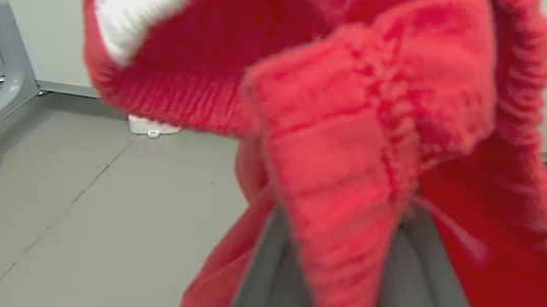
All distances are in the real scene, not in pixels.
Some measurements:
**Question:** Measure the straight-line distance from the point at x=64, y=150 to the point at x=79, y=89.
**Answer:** My estimate is 112 mm.

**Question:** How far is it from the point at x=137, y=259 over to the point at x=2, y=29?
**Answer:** Around 474 mm.

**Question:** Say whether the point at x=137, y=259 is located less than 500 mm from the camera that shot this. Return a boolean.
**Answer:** false

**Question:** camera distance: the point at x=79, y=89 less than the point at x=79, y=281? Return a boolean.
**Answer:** false

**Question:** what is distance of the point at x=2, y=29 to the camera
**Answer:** 902 mm.

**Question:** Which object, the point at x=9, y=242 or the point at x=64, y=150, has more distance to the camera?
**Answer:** I think the point at x=64, y=150.

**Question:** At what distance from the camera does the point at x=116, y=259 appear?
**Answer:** Maybe 751 mm.

